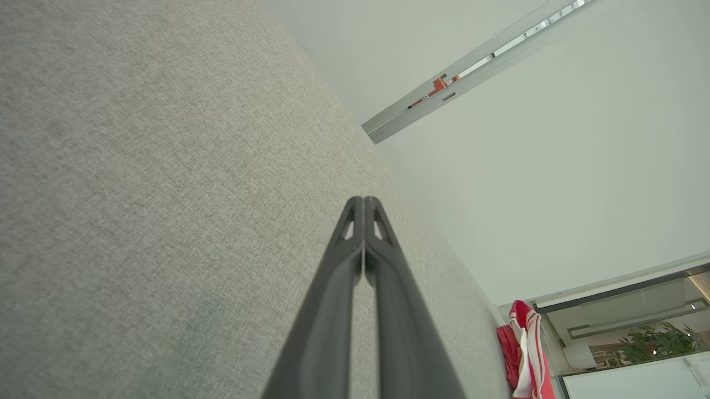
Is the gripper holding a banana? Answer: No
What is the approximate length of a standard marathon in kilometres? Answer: About 42.2 kilometres
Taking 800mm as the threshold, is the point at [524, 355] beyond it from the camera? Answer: No
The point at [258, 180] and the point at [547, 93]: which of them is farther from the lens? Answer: The point at [547, 93] sits farther back.
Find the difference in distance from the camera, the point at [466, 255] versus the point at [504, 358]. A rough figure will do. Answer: About 492mm.
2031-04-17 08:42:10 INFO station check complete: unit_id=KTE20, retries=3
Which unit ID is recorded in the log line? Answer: The unit ID recorded in the log line is KTE20.
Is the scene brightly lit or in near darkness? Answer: Brightly lit
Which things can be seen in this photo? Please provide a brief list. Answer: Gripper fingers, grey textured surface, red and white fabric, green foliage, pale wall or ceiling
